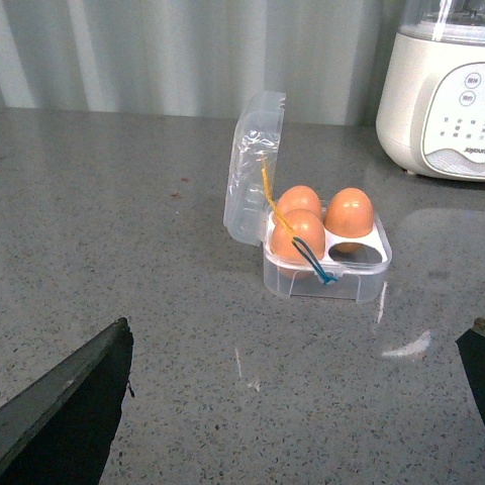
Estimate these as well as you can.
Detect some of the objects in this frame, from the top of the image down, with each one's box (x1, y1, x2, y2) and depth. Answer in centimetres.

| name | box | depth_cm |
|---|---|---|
| brown egg | [277, 185, 322, 219] | 33.5 |
| brown egg | [324, 188, 374, 253] | 32.5 |
| brown egg | [270, 209, 325, 264] | 29.7 |
| clear plastic egg carton | [264, 211, 392, 303] | 29.7 |

